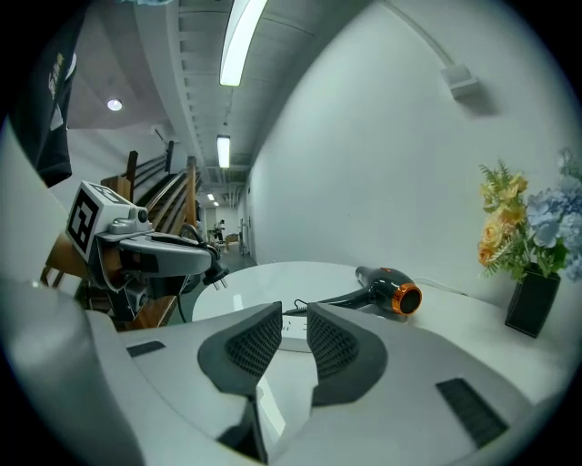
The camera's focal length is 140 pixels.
Of the spot at pixel (188, 326) and the spot at pixel (326, 275), the camera is closer to the spot at pixel (188, 326).
The direct distance between the plug at pixel (215, 278) and the spot at pixel (188, 326) works out to 10.7 cm.
The real-world distance between the spot at pixel (277, 298) and the spot at pixel (296, 250) is approximately 84.6 cm.
